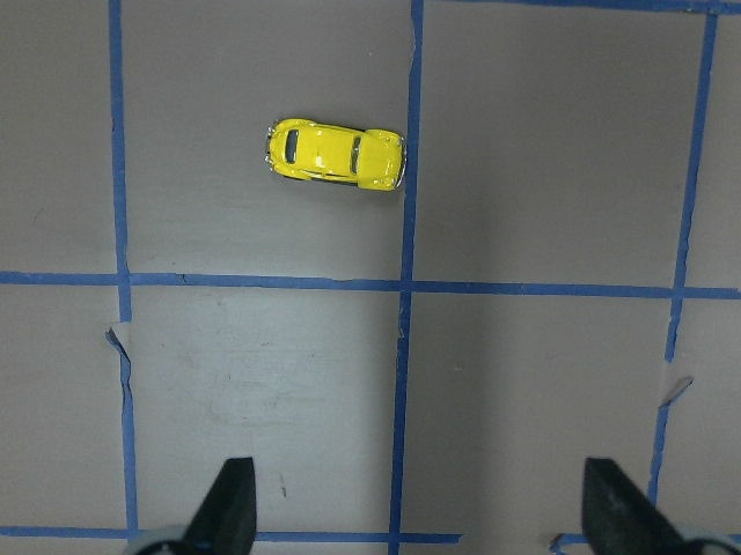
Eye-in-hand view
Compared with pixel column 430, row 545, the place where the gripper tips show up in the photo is higher.
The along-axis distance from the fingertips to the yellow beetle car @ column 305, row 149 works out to 27.3 centimetres.
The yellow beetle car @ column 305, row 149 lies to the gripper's left.
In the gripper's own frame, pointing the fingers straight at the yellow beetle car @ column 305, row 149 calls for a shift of 6.8 centimetres left and 12.9 centimetres up.
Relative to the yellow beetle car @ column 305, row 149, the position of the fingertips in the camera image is lower.
